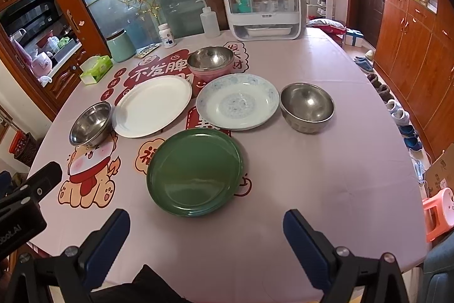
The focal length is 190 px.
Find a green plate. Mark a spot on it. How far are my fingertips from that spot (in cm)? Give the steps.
Where the fingertips would meet: pixel (208, 208), depth ≈ 12.9 cm
Green plate: pixel (195, 172), depth ≈ 34.5 cm
Forward = object depth − fingertip depth = 34.5 − 12.9 = 21.6 cm
Right of the fingertips ≈ -2.2 cm
Down from the fingertips ≈ -0.7 cm
Total distance = √(forward² + right² + down²) = √(21.6² + (-2.2)² + (-0.7)²) = 21.7 cm
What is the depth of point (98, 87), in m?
0.650
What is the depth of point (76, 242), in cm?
31.7
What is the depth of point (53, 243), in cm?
32.4
